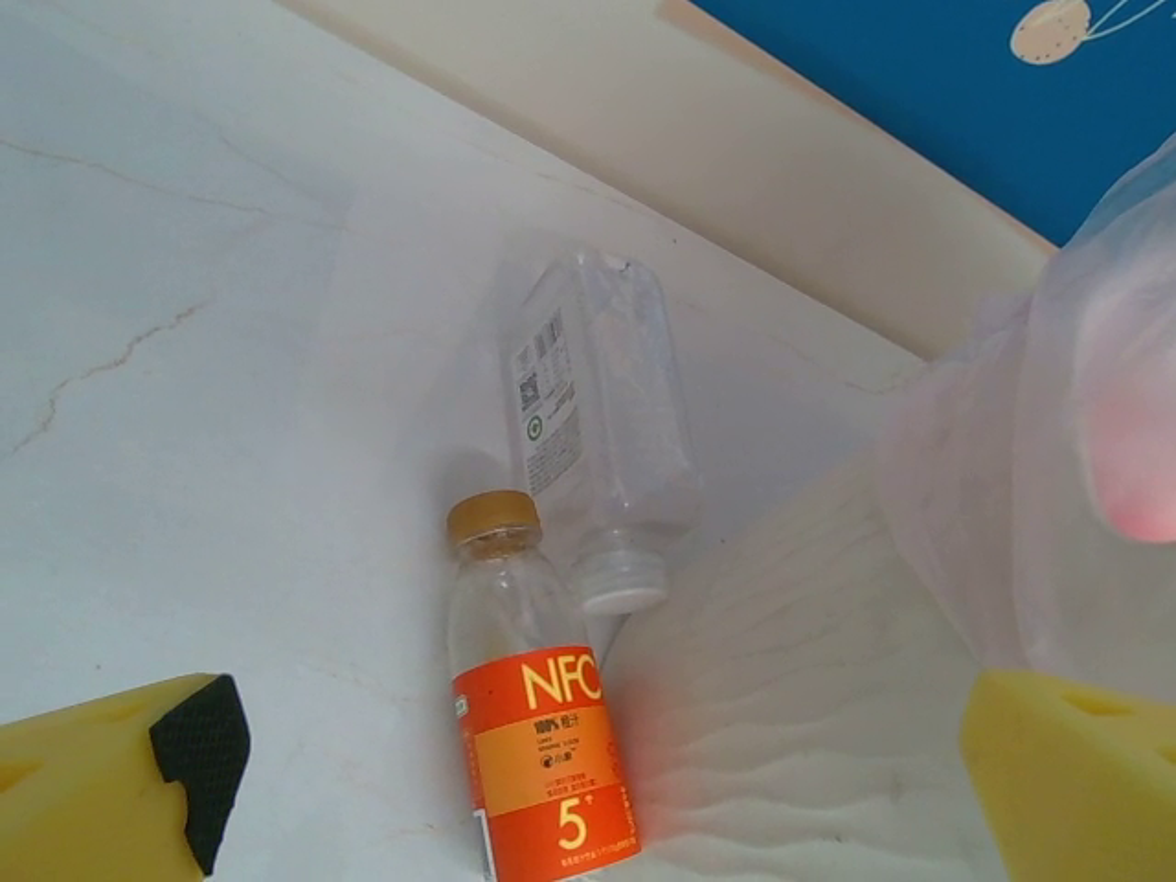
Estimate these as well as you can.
Q1. Tell me the width of the white cap @ (621, 579) in the real world.
A: 3.9 centimeters
B: 5.5 centimeters
A1. A

Q2. Looking at this photo, what's the depth of the white label @ (548, 414)?
A: 34.3 centimeters
B: 75.5 centimeters
A2. A

Q3. Please tell me the depth of the white cap @ (621, 579) as seen from the camera.
A: 30.7 centimeters
B: 14.3 centimeters
A3. A

